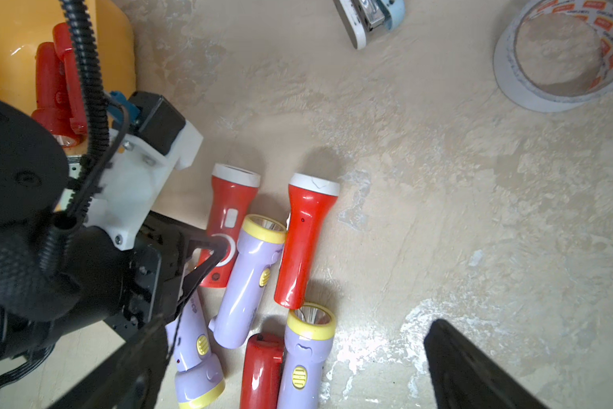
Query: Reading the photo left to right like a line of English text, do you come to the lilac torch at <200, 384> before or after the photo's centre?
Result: before
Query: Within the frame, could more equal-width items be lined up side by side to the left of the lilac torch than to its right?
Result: no
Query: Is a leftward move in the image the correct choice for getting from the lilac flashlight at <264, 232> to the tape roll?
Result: no
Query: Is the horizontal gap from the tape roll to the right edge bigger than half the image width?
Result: no
